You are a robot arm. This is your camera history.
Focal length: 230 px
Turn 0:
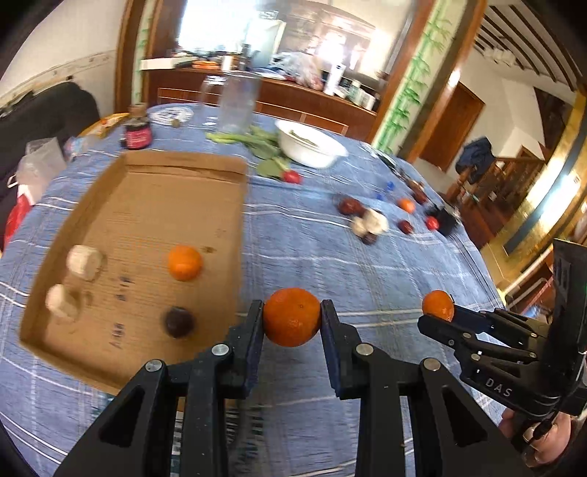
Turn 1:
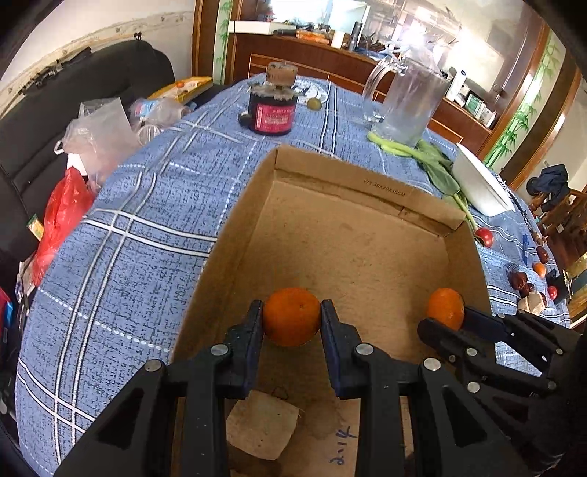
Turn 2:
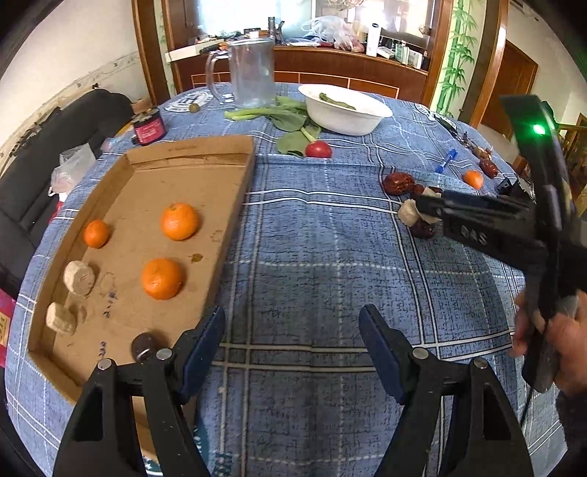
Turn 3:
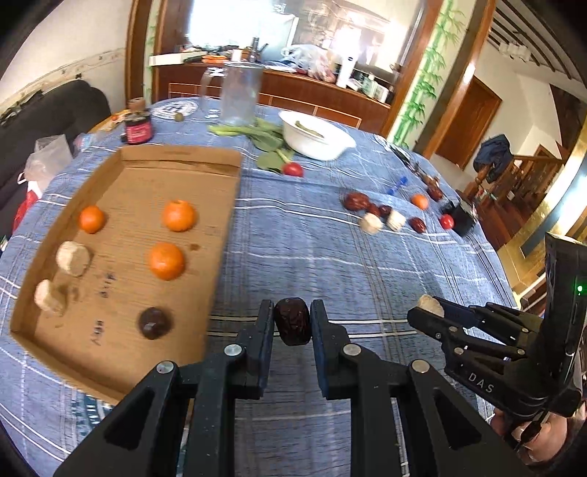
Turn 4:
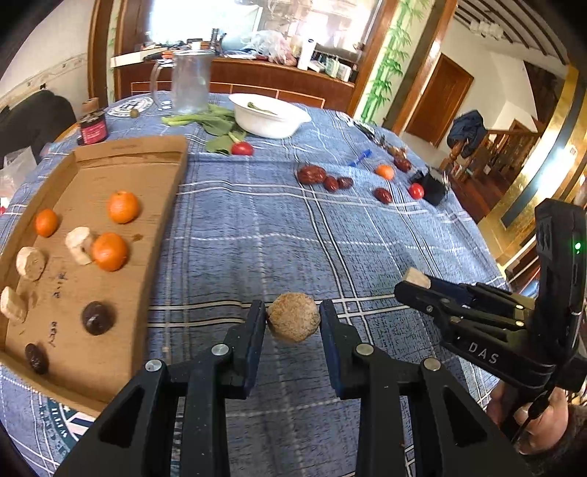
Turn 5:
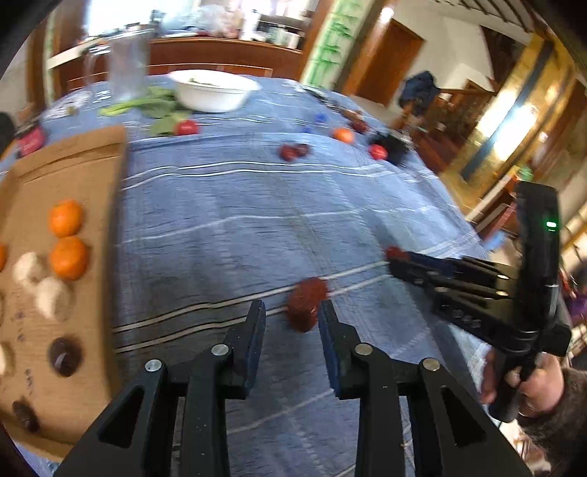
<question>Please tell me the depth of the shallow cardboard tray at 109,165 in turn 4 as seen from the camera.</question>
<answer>232 mm.</answer>
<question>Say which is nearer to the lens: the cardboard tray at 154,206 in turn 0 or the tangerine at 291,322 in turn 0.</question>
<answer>The tangerine.</answer>
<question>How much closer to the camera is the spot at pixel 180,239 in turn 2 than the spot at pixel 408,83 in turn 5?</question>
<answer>1846 mm.</answer>
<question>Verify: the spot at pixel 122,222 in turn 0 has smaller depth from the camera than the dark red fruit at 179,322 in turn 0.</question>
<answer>Nope.</answer>
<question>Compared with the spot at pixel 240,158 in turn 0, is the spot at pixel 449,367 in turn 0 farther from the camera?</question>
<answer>Nope.</answer>
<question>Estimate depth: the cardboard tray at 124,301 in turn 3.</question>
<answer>156 mm.</answer>
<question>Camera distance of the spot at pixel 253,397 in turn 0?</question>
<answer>150 mm.</answer>
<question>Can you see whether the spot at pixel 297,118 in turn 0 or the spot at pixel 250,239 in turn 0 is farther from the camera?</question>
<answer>The spot at pixel 297,118 in turn 0.</answer>
